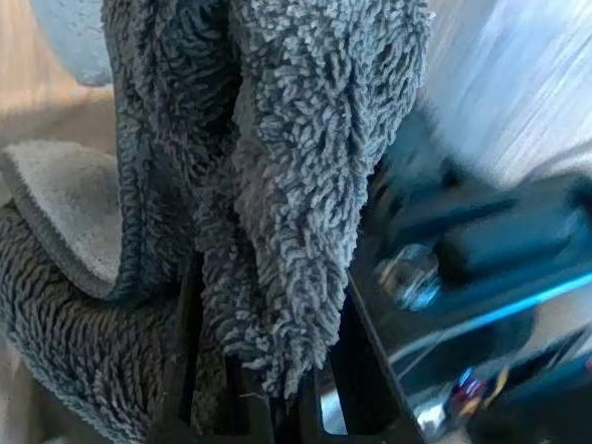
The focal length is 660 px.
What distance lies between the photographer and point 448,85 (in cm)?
64.6

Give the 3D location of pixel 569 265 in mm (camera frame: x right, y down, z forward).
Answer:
(158, 27, 409)

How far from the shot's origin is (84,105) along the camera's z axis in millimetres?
434

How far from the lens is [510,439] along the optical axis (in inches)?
12.16

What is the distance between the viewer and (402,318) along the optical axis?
344 mm

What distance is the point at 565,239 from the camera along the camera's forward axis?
1.377ft

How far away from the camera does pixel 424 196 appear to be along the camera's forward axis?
0.430m

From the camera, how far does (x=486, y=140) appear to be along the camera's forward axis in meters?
0.760

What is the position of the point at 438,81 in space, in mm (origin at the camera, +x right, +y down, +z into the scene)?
(126, -126, 630)

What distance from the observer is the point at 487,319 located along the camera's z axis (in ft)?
1.188
